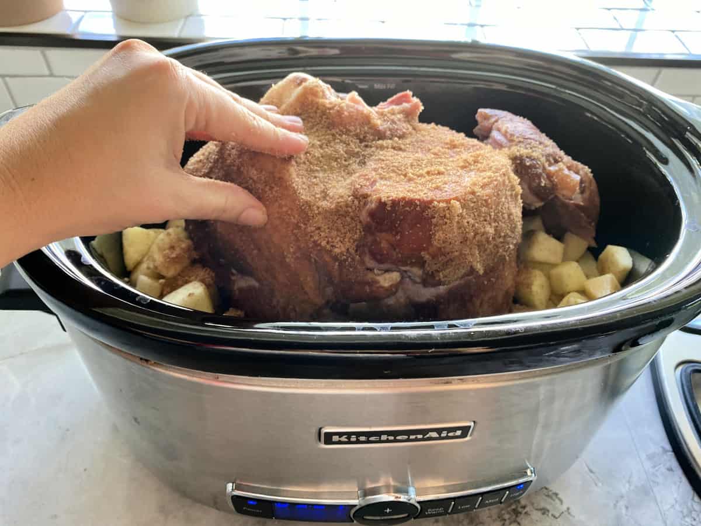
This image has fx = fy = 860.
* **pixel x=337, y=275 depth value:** 50.0 cm.
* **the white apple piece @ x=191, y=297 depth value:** 51.5 cm.
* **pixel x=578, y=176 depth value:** 56.0 cm.
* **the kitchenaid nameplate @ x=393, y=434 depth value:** 44.7 cm.
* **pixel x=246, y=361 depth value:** 40.2 cm.
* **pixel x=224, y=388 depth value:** 42.8 cm.
